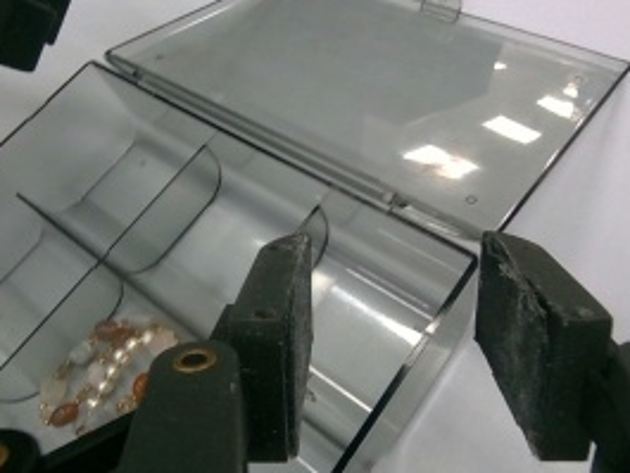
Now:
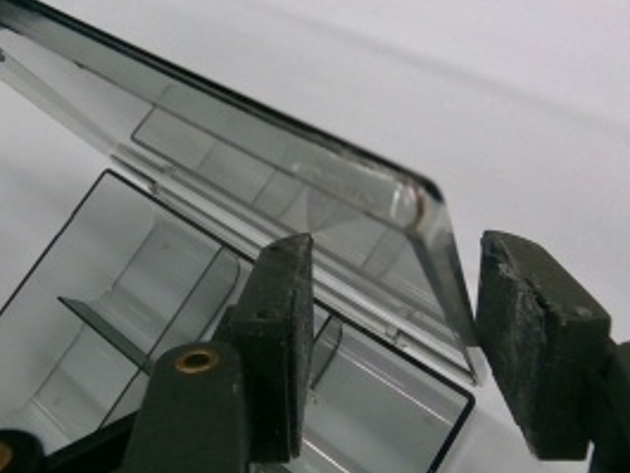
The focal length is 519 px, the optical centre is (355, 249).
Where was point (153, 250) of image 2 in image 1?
[131, 170]
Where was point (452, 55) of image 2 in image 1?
[469, 11]
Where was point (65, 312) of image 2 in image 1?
[23, 211]
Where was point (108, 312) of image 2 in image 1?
[71, 226]
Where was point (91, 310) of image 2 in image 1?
[53, 220]
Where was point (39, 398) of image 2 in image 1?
out of view
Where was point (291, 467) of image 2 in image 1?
hidden
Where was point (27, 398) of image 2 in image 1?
out of view
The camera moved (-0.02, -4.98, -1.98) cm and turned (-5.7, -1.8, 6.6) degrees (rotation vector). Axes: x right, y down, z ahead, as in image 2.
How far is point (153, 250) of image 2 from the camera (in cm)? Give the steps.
In image 1: (131, 170)
Lens distortion: small
Corrected for the turn = (131, 170) rotated by (5.7, 1.8, -6.6) degrees = (136, 143)
Disparity in y = 143 - 250 = -107 px
Pixels from centre = 143 - 249 = -106 px
Depth = (focal length * move down - pixels from centre * move ahead) / disparity = (519 * (-4.98) - (-106) * (-1.98)) / (-107) = (-2584.62 - 209.88) / (-107) = -2794.5 / (-107) = 26.1 cm
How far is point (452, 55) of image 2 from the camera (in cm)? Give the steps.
In image 1: (469, 11)
Lens distortion: small
Corrected for the turn = (469, 11) rotated by (5.7, 1.8, -6.6) degrees = (460, -70)
Disparity in y = -70 - 55 = -125 px
Pixels from centre = -70 - 249 = -319 px
Depth = (focal length * move down - pixels from centre * move ahead) / disparity = (519 * (-4.98) - (-319) * (-1.98)) / (-125) = (-2584.62 - 631.62) / (-125) = -3216.24 / (-125) = 25.7 cm
